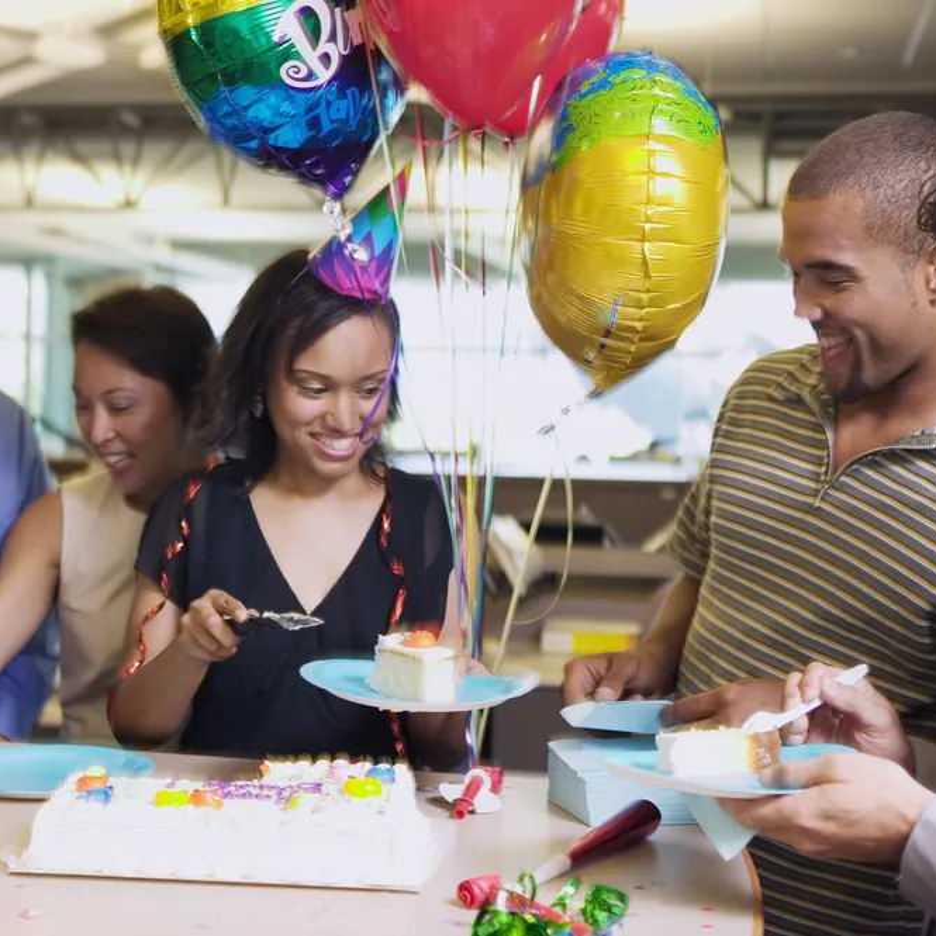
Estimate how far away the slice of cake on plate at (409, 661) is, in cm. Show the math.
Endpoints: (371, 674), (459, 674)
Real size ~ 10.5 cm
Size in pixels = 459 - 371 = 88 px
Focal length ~ 1400 px
Distance from the camera = focal length * real size / size in pixels = 1400 * 10.5 / 88 = 167.0 cm
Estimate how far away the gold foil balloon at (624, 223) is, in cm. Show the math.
Endpoints: (613, 53), (611, 390)
Real size ~ 39.1 cm
Size in pixels = sqrt((613 - 611)**2 + (390 - 53)**2) = 337 px
Distance from the camera = focal length * real size / size in pixels = 1400 * 39.1 / 337 = 162.4 cm
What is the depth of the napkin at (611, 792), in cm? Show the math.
Endpoints: (547, 795), (682, 795)
Real size ~ 16.0 cm
Size in pixels = 682 - 547 = 135 px
Distance from the camera = focal length * real size / size in pixels = 1400 * 16.0 / 135 = 165.9 cm
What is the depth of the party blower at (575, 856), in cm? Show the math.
Endpoints: (460, 904), (659, 811)
Real size ~ 24.2 cm
Size in pixels = sqrt((659 - 460)**2 + (904 - 811)**2) = 220 px
Distance from the camera = focal length * real size / size in pixels = 1400 * 24.2 / 220 = 154.0 cm
